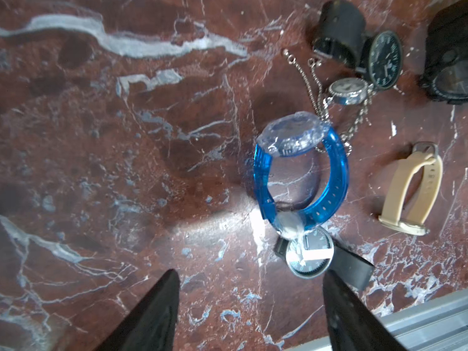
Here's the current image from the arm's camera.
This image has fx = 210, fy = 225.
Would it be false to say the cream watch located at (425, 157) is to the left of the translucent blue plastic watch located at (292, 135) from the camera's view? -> Yes
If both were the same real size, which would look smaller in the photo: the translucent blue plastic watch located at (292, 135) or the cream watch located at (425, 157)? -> The cream watch
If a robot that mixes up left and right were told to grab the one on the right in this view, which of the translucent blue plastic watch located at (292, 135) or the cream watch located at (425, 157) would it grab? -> The translucent blue plastic watch
